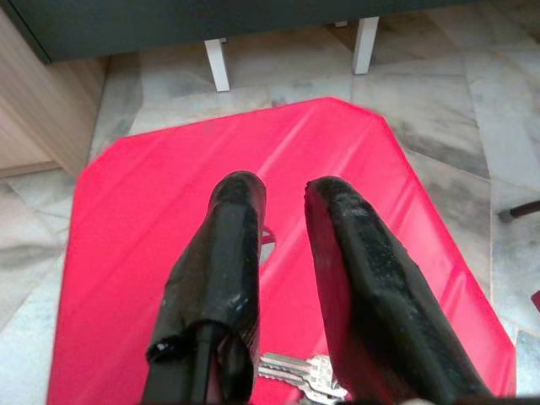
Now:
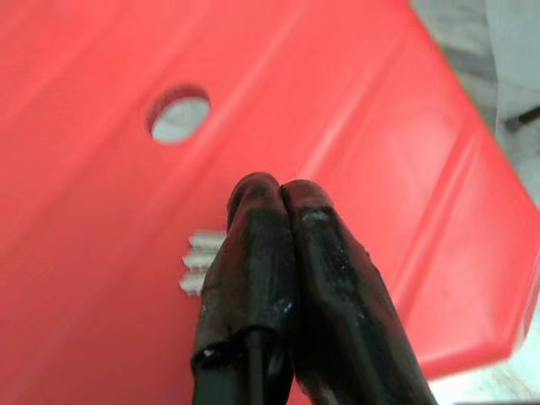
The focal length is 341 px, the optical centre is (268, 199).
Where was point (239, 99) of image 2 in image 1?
[294, 240]
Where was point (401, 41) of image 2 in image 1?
[393, 205]
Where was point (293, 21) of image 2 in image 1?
hidden
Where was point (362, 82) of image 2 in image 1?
hidden
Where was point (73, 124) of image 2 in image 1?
hidden
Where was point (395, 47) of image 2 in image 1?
[389, 209]
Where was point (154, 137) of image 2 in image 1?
hidden
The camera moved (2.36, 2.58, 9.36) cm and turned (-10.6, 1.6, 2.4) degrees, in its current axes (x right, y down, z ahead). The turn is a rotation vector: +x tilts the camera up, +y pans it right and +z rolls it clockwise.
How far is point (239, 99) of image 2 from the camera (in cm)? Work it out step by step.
In image 1: (294, 240)
Lens distortion: small
With the camera's turn undone = (294, 240) rotated by (10.6, -1.6, -2.4) degrees = (285, 176)
Parallax in y = 176 − 99 = 77 px
Pixels from centre = 176 − 199 = -23 px
Depth = (focal length × move down − pixels from centre × move ahead) / parallax = (341 × 2.58 − (-23) × 9.36) / 77 = (879.78 − (-215.28)) / 77 = 1095.06 / 77 = 14.2 cm
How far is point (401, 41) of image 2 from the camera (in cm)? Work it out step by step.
In image 1: (393, 205)
Lens distortion: small
With the camera's turn undone = (393, 205) rotated by (10.6, -1.6, -2.4) degrees = (383, 137)
Parallax in y = 137 − 41 = 96 px
Pixels from centre = 137 − 199 = -62 px
Depth = (focal length × move down − pixels from centre × move ahead) / parallax = (341 × 2.58 − (-62) × 9.36) / 96 = (879.78 − (-580.32)) / 96 = 1460.1 / 96 = 15.2 cm
